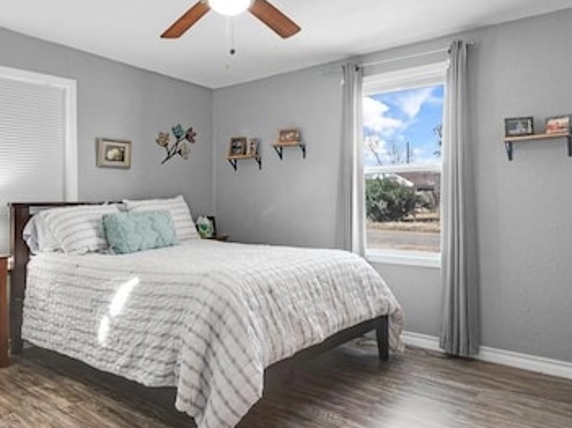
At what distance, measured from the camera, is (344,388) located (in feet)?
10.1

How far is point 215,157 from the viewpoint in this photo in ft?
18.0

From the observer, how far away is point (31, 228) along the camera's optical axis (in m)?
3.60

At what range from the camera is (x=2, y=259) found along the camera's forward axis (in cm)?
328

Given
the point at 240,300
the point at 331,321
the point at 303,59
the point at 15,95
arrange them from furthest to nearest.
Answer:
the point at 303,59 > the point at 15,95 > the point at 331,321 > the point at 240,300

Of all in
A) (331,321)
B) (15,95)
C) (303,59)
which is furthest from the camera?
(303,59)

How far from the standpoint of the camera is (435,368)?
11.4ft

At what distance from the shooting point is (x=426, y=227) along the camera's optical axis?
4169 millimetres

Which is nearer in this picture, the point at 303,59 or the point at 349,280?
the point at 349,280

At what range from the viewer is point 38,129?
389 centimetres

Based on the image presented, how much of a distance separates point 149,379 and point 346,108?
9.39 ft

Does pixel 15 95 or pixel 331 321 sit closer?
pixel 331 321

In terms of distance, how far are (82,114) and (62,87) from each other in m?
0.28

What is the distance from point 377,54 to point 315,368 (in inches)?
106

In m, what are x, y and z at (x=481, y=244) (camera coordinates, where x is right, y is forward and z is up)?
(1.48, 3.73, -0.24)

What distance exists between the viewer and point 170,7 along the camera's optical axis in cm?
323

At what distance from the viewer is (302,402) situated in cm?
286

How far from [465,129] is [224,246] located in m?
2.08

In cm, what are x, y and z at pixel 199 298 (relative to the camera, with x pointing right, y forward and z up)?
(-44, 237, -43)

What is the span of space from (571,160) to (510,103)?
1.89 ft

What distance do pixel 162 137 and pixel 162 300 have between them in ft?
8.95

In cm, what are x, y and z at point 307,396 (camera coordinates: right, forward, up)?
(13, 295, -114)
